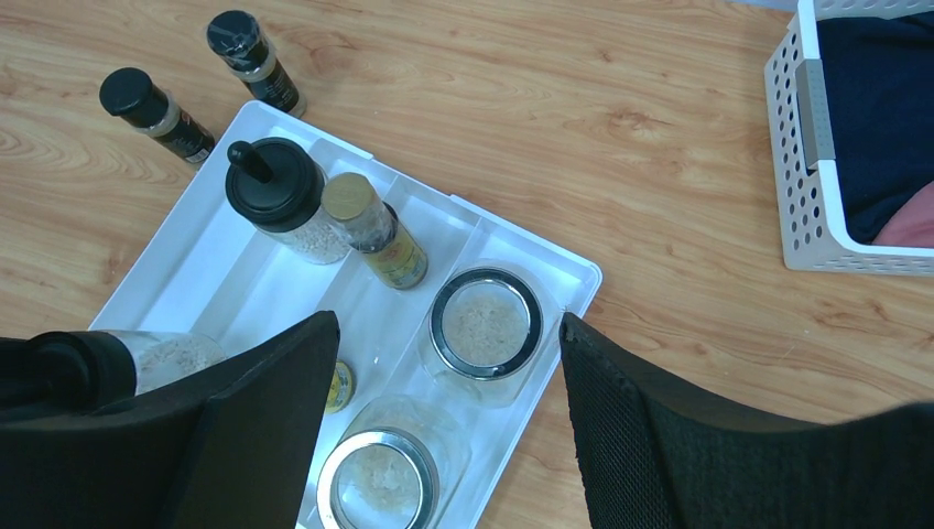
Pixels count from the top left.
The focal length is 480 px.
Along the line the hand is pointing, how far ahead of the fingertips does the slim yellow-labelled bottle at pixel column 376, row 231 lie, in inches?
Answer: about 4.6 in
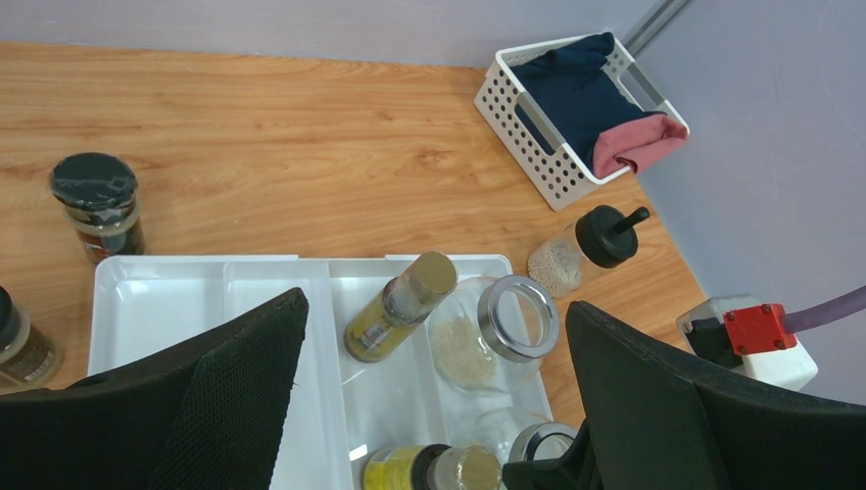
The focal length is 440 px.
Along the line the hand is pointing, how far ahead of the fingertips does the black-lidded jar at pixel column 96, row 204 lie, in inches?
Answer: about 3.9 in
